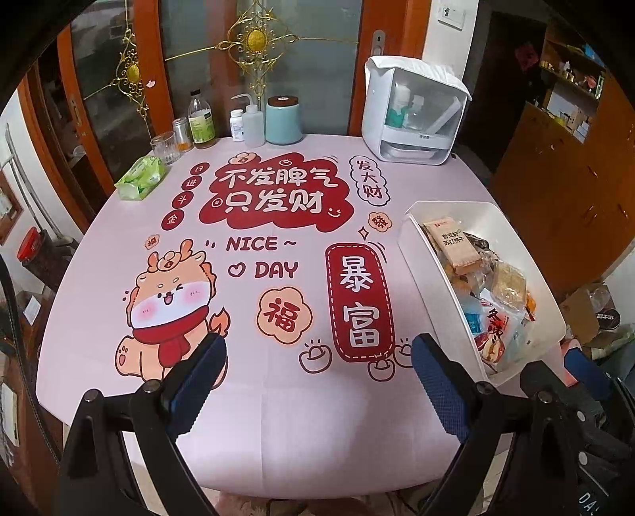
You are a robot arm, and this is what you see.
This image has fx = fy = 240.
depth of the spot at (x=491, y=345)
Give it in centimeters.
around 27.2 centimeters
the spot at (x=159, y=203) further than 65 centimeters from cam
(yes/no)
no
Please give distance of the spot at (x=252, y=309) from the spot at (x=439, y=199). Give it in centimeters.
around 49.2 centimeters
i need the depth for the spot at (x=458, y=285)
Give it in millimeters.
around 314 millimeters
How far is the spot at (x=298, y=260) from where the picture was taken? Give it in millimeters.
around 398 millimeters
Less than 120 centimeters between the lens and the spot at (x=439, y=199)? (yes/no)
yes
